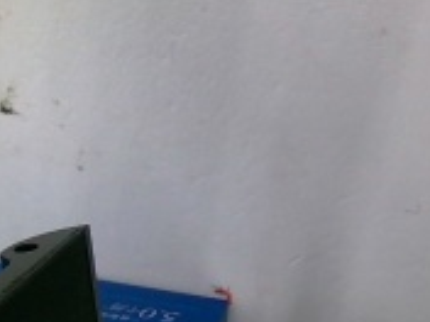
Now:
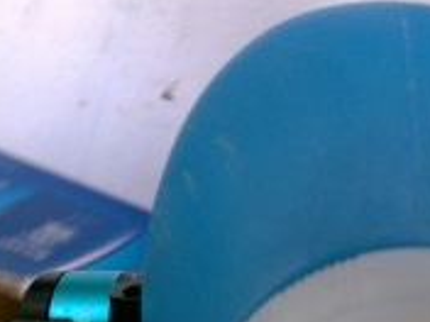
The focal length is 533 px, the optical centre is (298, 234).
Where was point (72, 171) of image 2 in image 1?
out of view
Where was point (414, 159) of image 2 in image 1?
out of view
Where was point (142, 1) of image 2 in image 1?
out of view
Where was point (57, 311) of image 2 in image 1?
on the gripper
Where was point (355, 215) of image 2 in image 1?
out of view
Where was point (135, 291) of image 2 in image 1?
on the gripper
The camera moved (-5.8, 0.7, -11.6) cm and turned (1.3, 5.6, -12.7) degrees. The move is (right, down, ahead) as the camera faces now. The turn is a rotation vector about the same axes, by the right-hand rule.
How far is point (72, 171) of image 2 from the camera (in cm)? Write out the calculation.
Match in image 1: out of view, so can't triangulate
Estimated depth ≈ 36.8 cm
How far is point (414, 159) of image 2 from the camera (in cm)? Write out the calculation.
Match in image 1: out of view, so can't triangulate
Estimated depth ≈ 8.0 cm
